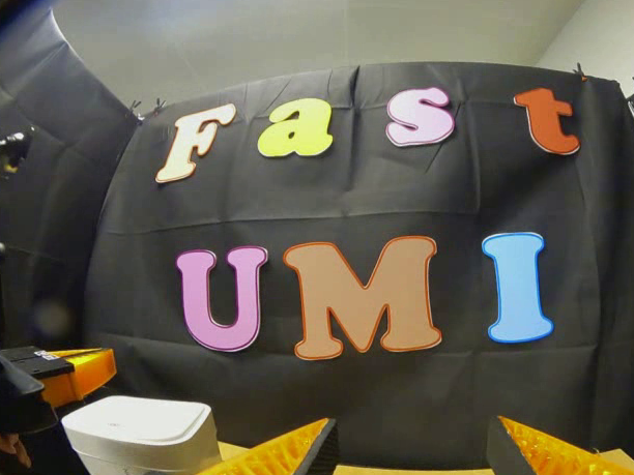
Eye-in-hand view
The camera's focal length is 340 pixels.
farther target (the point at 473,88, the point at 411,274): the point at 473,88
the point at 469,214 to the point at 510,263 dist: 160 millimetres
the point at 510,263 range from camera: 665 millimetres
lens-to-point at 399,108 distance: 904 millimetres
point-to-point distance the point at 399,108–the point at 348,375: 817 millimetres
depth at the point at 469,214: 734 millimetres
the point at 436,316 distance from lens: 682 millimetres
